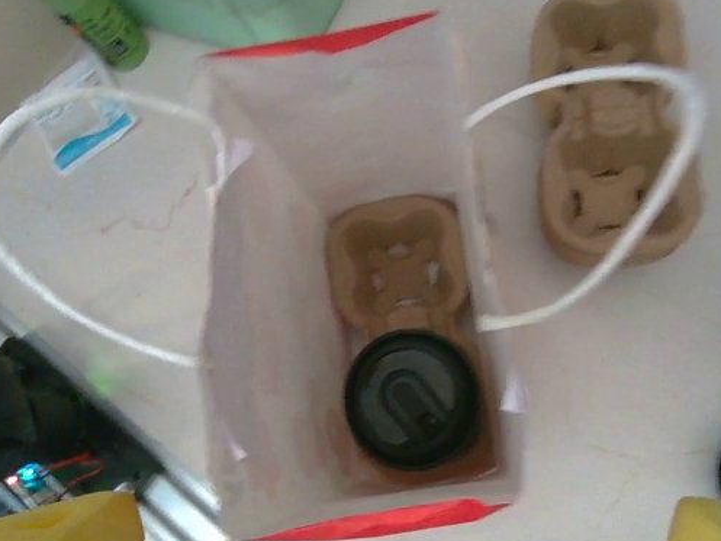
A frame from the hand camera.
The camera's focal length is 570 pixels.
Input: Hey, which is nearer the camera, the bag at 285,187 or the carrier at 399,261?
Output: the bag
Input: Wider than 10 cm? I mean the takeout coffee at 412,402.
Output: no
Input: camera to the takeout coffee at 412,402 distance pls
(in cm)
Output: around 34.9 cm
